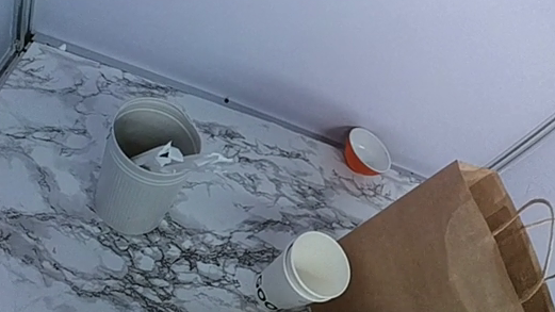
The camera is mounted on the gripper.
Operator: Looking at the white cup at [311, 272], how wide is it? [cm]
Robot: About 8.0 cm.
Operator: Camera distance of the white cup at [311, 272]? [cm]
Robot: About 42.0 cm.
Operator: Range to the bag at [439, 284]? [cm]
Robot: About 35.8 cm.
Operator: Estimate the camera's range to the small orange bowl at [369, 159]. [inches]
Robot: About 31.6 in.
